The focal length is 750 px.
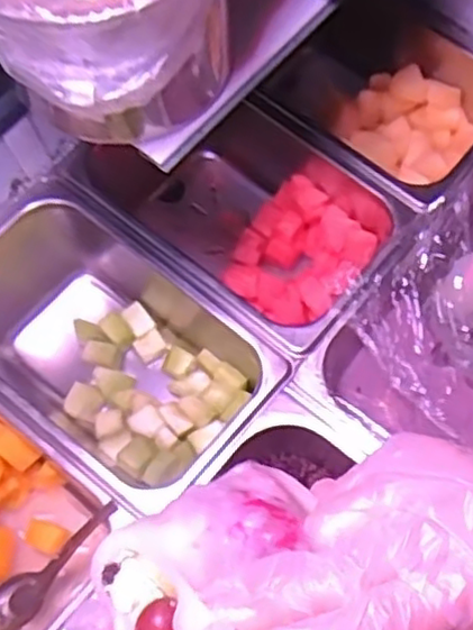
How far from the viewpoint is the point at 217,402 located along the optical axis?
639mm

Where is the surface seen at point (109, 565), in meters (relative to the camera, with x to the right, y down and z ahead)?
(-0.044, 0.089, 0.262)

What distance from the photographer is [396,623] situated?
0.20 m

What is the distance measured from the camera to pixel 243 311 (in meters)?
0.59

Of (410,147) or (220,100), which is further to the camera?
(410,147)

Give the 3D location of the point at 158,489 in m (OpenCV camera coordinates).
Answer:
(-0.055, 0.127, 0.537)

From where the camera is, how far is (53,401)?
669 mm

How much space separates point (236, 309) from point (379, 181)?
6.18 inches

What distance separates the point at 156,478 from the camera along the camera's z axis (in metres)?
0.57

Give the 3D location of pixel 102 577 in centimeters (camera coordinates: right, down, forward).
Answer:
(-4.6, 9.2, 25.8)

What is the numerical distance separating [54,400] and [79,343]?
5.5 centimetres

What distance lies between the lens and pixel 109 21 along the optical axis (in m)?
0.36

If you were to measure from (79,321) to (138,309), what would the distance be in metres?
0.06

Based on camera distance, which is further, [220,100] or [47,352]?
[47,352]

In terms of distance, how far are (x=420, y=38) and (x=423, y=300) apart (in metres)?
0.24

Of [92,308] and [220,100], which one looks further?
[92,308]

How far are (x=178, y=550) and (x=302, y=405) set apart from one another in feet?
1.03

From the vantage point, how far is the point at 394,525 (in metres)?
0.23

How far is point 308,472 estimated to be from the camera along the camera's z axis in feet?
1.96

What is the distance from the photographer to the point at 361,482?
0.25 meters

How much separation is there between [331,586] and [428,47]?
0.58 metres
